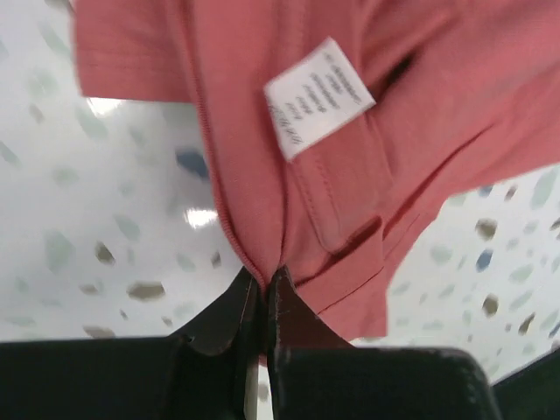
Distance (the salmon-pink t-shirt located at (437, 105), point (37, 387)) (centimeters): 16.4
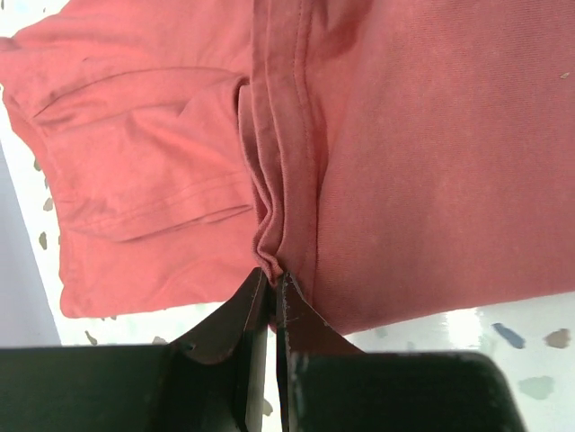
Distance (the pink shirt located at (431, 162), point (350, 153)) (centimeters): 3.7
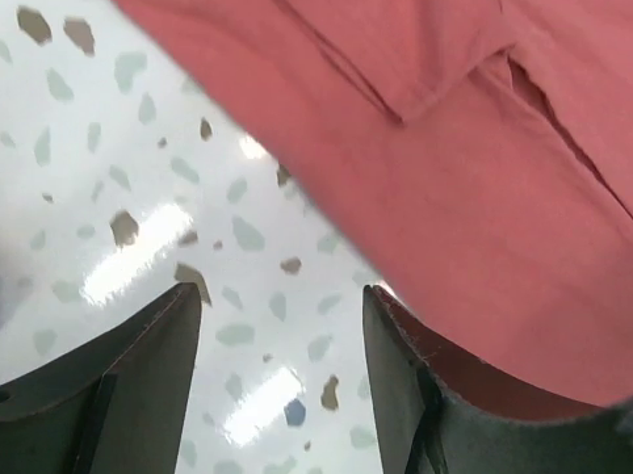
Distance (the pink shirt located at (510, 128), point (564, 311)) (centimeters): 11.0
